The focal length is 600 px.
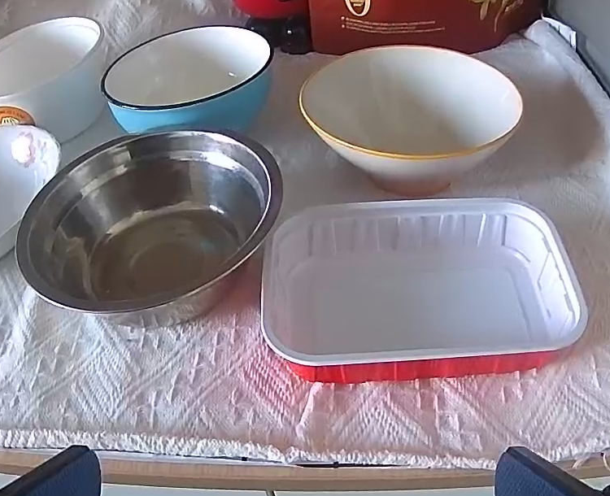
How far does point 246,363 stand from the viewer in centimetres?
33.6

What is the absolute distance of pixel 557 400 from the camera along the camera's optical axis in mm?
296

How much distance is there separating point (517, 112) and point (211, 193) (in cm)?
21.7

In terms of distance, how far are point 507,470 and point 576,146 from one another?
38.8 centimetres

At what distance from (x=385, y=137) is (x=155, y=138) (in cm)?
17.3

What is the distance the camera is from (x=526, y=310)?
13.46 inches

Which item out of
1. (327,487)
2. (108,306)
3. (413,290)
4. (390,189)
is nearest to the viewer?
(327,487)

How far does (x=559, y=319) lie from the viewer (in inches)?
12.54

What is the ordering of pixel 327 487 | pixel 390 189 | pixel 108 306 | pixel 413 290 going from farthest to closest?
pixel 390 189 > pixel 413 290 > pixel 108 306 > pixel 327 487

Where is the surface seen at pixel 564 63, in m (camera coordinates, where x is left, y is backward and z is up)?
(-0.232, -0.493, 0.170)

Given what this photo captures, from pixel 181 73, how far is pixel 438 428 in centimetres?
37.7

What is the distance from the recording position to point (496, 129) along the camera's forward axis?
39.7 centimetres

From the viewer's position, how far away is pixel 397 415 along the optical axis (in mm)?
301

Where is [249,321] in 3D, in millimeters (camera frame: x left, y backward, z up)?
(33, -358, -44)

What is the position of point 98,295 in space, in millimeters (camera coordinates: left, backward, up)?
(135, -380, -30)

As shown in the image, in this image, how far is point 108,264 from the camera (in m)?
0.401

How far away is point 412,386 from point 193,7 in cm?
50.6

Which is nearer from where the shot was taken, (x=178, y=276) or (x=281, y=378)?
(x=281, y=378)

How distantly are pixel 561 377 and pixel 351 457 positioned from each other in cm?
12.3

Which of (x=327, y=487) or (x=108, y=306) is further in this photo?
(x=108, y=306)

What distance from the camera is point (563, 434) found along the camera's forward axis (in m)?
0.280

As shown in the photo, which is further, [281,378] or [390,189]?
[390,189]

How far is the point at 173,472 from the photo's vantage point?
29.4 cm
